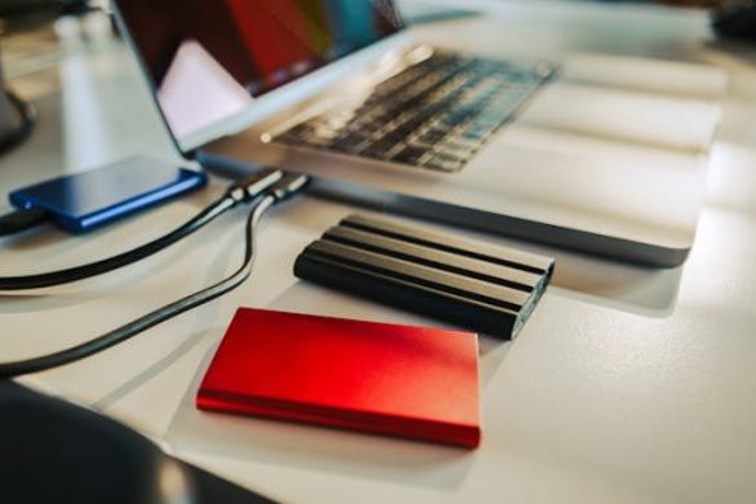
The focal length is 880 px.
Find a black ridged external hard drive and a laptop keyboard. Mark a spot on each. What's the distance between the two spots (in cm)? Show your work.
Black ridged external hard drive: pixel (428, 274), depth ≈ 29.0 cm
Laptop keyboard: pixel (425, 111), depth ≈ 42.5 cm
Gap across the image ≈ 9.1 cm
Depth gap = 42.5 - 29.0 = 13.5 cm
Total distance = √(gap across the image² + depth gap²) = √(9.1² + 13.5²) = 16.3 cm
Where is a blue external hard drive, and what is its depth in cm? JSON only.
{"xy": [108, 191], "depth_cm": 35.7}
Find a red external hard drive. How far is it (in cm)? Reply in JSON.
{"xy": [347, 376], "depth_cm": 24.8}
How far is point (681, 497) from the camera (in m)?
0.221
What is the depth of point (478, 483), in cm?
22.5
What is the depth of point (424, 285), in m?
0.287
